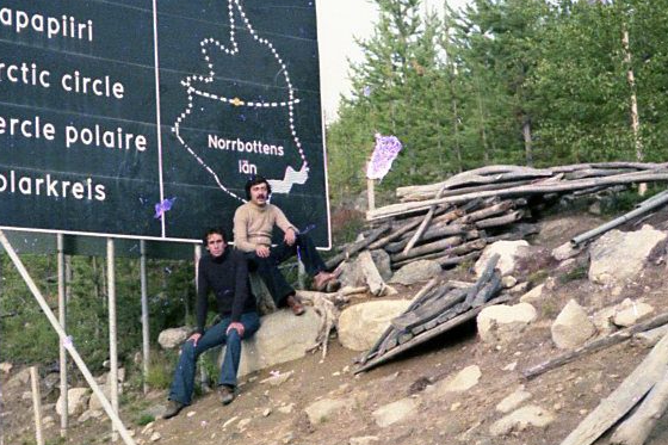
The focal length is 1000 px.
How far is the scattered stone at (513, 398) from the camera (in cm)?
875.8
